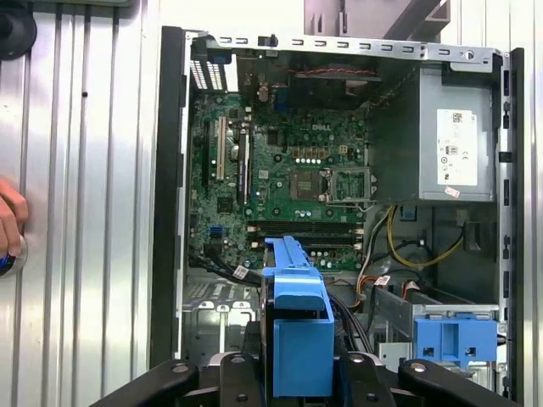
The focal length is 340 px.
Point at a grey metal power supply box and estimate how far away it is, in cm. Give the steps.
Location: (433, 135)
Edge pixels: (433, 67), (433, 199)
Apparent size = 199 - 67 = 132 px
Physical size ≈ 13.7 cm
Distance from the camera = focal length · physical size / apparent size = 340 · 13.7 / 132 = 35.3 cm
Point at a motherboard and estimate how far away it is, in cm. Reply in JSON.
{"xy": [276, 173], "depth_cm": 47.4}
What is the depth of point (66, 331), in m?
0.464
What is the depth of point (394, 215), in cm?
49.3
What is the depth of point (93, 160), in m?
0.476
